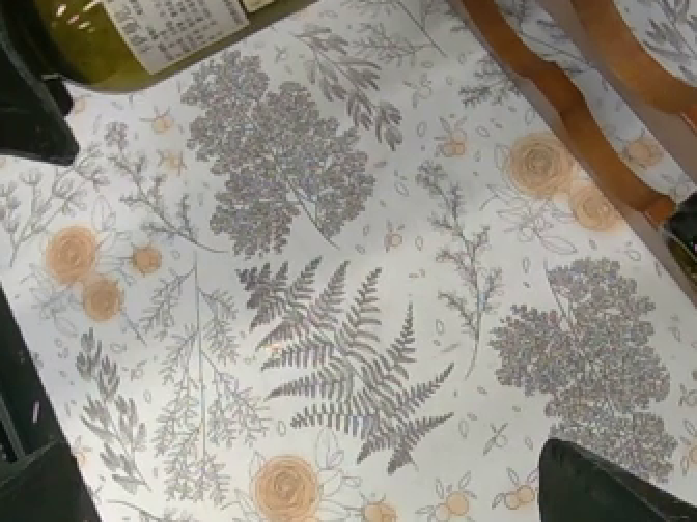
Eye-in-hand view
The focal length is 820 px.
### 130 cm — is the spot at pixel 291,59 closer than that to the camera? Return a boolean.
true

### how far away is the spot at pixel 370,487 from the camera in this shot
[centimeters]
44.9 cm

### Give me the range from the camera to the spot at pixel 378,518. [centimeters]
44.3 cm

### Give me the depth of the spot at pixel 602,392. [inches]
17.2 in

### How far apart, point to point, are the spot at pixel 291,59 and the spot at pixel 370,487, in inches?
10.9 in

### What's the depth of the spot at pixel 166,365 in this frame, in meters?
0.499 m

